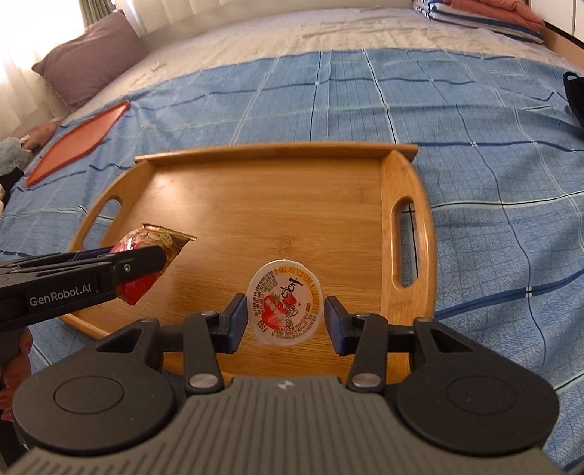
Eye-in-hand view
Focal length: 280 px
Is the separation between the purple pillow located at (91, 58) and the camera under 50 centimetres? no
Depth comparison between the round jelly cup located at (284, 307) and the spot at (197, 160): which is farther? the spot at (197, 160)
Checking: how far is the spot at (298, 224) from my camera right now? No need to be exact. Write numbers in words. twenty-five centimetres
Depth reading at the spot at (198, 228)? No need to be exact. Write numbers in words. twenty-seven centimetres
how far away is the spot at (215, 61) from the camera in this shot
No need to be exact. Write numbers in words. sixty-nine centimetres
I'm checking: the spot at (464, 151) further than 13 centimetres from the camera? yes
